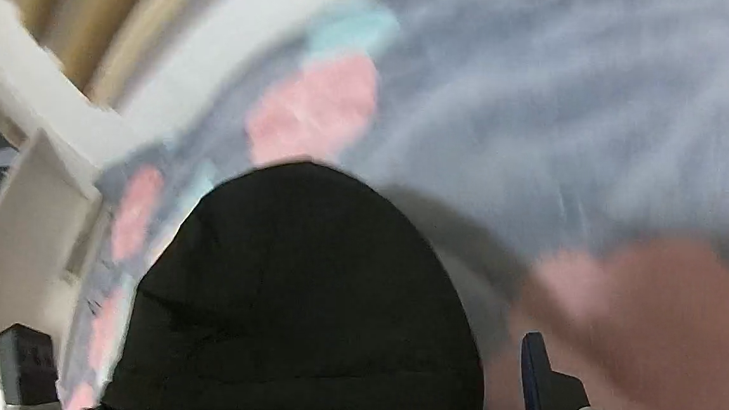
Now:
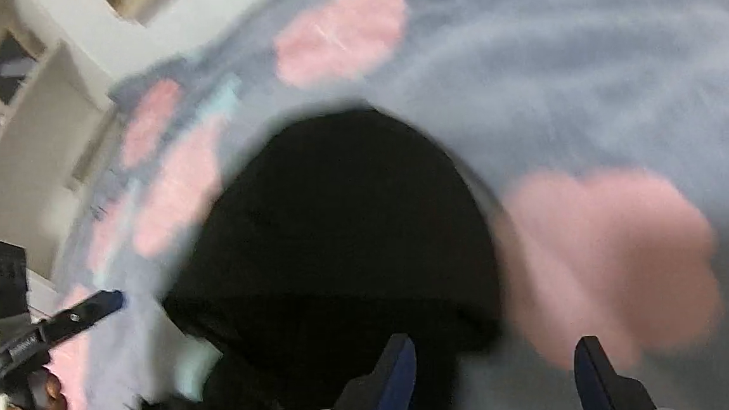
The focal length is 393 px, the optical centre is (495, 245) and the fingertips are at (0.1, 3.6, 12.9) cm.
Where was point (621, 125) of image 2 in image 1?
[635, 180]
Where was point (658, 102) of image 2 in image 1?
[671, 147]
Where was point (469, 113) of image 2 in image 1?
[462, 190]
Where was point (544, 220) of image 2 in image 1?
[561, 310]
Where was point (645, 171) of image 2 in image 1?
[669, 236]
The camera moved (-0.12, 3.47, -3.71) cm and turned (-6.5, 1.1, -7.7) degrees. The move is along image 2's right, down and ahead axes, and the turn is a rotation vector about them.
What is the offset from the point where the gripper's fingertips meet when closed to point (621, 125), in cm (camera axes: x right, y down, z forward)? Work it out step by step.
Same point in image 1: (635, 180)
Lens distortion: too large to triangulate
Depth by eye ~ 27.3 cm
Right of the camera ~ 9.4 cm
Down from the camera ~ -9.0 cm
From the fingertips = (right, down, depth) - fingertips = (9.4, -9.0, 27.3) - (0.1, 3.6, 12.9) = (9.3, -12.6, 14.4) cm
Between the fingers? no
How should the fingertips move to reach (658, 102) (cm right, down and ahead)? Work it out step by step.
Same point in image 1: (671, 147)
Lens distortion: large, but it has little effect on this depth
Corrected for the turn = (671, 147) rotated by (6.5, -1.1, 7.7) degrees = (682, 124)
Parallax in x = 682 - 658 = 24 px
Pixels from centre = 682 - 495 = 187 px
Depth = (focal length * move right - pixels from centre * move ahead) / parallax = (393 * (-0.12) - 187 * (-3.71)) / 24 = (-47.16 - (-693.77)) / 24 = 646.61 / 24 = 26.9 cm
Right of the camera ~ 12.6 cm
Down from the camera ~ -11.0 cm
From the fingertips = (right, down, depth) - fingertips = (12.6, -11.0, 26.9) - (0.1, 3.6, 12.9) = (12.5, -14.6, 14.0) cm
Between the fingers? no
